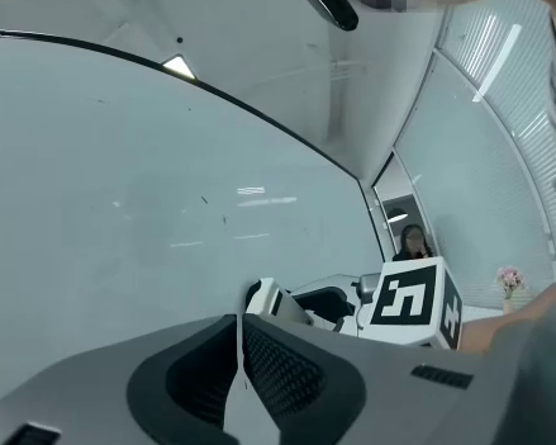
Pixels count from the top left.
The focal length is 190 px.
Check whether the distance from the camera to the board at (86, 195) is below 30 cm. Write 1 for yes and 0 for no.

1

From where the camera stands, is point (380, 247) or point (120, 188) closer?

Point (120, 188).

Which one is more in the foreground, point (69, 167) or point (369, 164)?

Point (69, 167).

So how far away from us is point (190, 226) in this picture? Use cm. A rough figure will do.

About 20 cm.

